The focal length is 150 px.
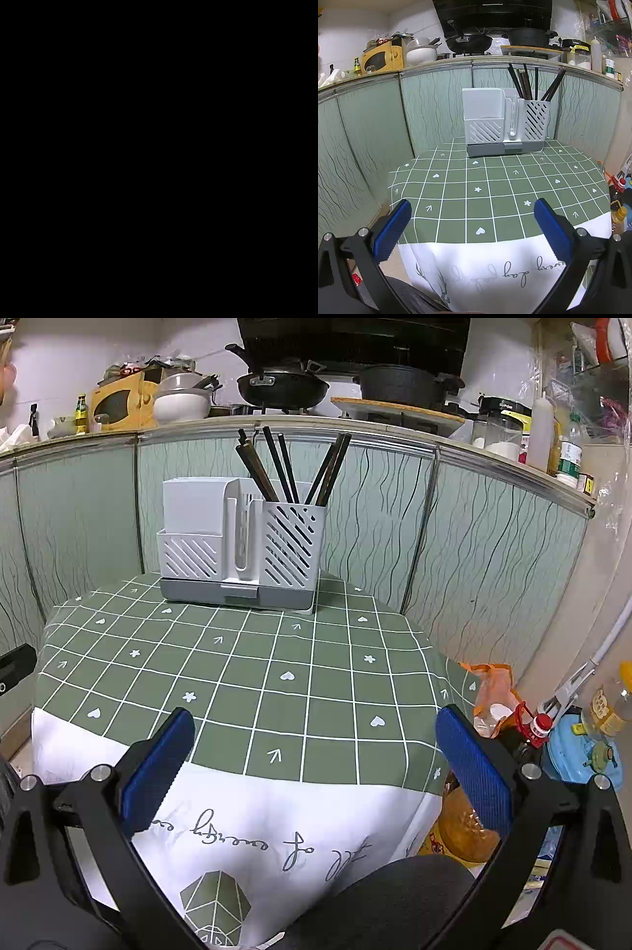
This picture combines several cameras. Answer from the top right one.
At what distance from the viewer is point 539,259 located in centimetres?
17.1

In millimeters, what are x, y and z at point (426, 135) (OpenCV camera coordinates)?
(-311, -137, 901)

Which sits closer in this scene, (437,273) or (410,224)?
(437,273)

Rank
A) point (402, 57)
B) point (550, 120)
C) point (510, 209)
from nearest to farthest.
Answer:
1. point (510, 209)
2. point (550, 120)
3. point (402, 57)

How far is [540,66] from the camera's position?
57.1 centimetres

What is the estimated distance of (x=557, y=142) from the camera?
0.496 metres

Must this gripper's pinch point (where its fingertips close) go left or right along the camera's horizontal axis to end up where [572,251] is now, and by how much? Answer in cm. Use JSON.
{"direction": "right", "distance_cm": 5.3}

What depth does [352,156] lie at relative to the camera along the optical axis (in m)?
0.494

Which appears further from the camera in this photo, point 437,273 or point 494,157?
point 494,157

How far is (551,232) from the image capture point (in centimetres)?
7.8

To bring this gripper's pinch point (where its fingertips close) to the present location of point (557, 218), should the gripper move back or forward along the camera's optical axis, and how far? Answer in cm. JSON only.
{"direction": "back", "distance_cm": 5.2}

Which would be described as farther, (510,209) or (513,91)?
(513,91)

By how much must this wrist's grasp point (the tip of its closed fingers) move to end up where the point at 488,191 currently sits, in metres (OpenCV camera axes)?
(0.031, 0.035, 0.175)

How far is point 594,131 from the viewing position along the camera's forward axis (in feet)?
2.105

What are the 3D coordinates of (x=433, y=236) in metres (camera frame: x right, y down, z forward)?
(-0.069, 0.132, 0.215)

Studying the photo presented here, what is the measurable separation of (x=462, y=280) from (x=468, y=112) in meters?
0.367

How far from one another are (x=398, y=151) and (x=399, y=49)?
0.773m

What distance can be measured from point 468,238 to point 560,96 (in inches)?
28.86

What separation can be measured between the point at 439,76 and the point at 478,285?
0.836 m

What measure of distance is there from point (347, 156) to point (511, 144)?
64.8 cm

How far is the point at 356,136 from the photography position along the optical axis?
1.663 ft

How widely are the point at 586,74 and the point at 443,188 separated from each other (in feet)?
2.708

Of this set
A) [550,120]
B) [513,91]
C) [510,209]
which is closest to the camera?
[510,209]

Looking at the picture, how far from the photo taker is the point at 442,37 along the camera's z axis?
1.007 metres

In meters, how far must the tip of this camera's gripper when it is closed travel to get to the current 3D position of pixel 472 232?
0.130

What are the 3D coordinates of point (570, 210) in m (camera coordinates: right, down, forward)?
(0.195, 0.107, 0.244)

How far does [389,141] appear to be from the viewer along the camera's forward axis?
74.3 cm
